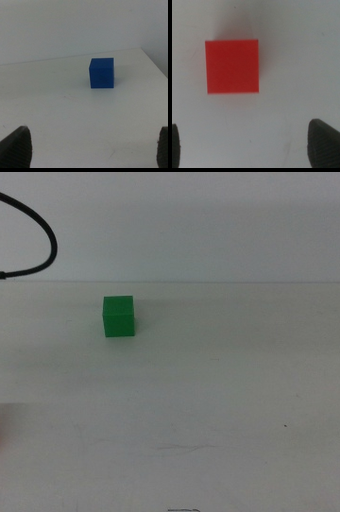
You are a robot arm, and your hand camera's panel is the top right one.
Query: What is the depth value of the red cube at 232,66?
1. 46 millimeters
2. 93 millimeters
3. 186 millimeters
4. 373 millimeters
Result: 3. 186 millimeters
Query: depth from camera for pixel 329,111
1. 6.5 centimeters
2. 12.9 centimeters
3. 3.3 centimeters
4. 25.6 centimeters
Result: 4. 25.6 centimeters
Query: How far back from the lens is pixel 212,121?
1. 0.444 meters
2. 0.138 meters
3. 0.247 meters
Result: 3. 0.247 meters
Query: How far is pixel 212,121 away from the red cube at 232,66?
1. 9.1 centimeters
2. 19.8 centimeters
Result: 1. 9.1 centimeters
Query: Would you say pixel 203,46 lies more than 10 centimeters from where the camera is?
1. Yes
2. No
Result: 1. Yes
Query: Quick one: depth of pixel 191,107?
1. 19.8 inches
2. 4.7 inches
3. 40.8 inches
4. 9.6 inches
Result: 4. 9.6 inches
